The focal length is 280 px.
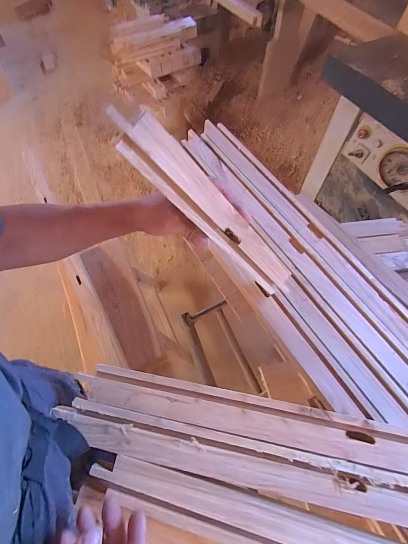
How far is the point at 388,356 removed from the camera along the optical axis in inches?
19.96

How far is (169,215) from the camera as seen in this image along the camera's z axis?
0.36 metres

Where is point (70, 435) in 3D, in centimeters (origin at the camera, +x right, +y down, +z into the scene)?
(-18.1, 21.1, 39.4)

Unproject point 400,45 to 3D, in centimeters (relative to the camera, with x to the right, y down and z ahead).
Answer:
(80.4, -94.8, 113.3)

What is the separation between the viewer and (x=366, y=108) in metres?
1.12

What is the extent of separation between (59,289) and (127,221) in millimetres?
1303

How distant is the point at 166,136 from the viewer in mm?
284

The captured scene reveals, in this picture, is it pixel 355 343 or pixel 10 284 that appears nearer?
pixel 355 343

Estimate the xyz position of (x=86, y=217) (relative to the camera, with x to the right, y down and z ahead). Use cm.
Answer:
(-16.4, -7.9, 36.8)

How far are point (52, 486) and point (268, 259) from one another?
387 mm

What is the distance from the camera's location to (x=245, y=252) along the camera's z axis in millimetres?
422

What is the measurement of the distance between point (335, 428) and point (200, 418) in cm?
18.4

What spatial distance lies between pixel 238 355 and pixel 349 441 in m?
0.38

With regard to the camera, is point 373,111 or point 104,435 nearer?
point 104,435

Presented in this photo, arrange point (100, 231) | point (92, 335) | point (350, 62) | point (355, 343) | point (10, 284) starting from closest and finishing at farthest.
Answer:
1. point (100, 231)
2. point (355, 343)
3. point (92, 335)
4. point (350, 62)
5. point (10, 284)

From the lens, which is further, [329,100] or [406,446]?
[329,100]

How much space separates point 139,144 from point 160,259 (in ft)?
4.37

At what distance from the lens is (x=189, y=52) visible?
5.010 ft

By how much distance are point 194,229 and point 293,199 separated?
325 mm

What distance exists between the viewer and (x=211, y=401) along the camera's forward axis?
44.2cm

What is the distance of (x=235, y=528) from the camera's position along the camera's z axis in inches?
15.77

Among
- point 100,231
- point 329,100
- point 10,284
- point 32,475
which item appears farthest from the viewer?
point 329,100

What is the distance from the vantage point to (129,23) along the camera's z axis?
1586 mm
